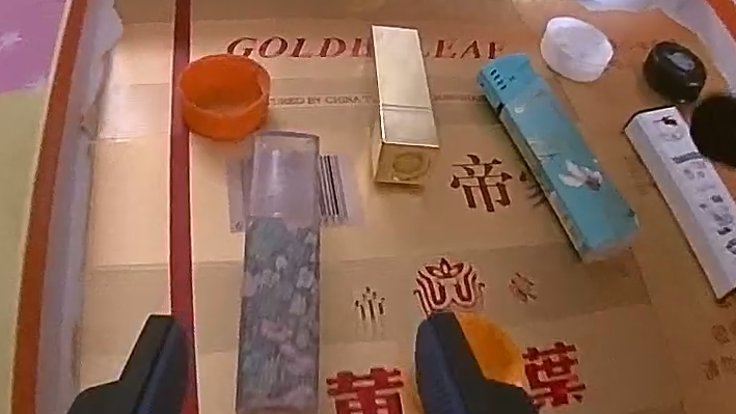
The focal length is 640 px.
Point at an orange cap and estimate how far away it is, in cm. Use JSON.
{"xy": [222, 89], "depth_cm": 21.5}
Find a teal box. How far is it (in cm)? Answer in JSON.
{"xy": [585, 201], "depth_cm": 19.2}
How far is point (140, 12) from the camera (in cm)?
24.6
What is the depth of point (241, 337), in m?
0.149
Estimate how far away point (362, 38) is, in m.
0.248
